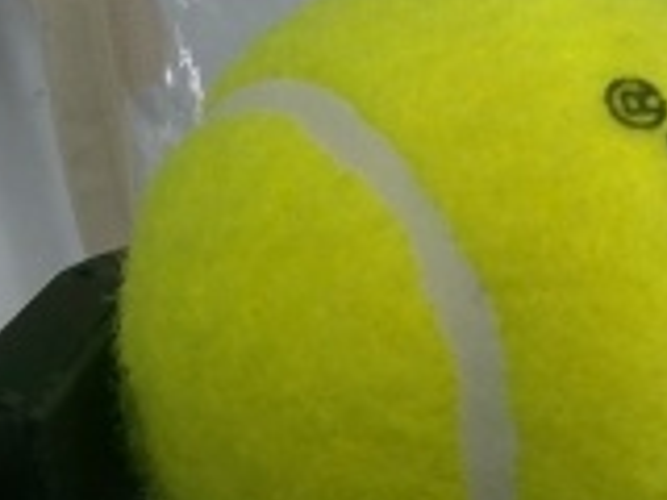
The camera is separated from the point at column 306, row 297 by six centimetres.
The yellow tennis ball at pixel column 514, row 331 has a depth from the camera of six centimetres.
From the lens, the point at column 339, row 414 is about six centimetres away.
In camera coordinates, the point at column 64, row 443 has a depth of eight centimetres.
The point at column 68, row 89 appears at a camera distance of fourteen centimetres.
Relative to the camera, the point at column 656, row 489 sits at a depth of six centimetres.
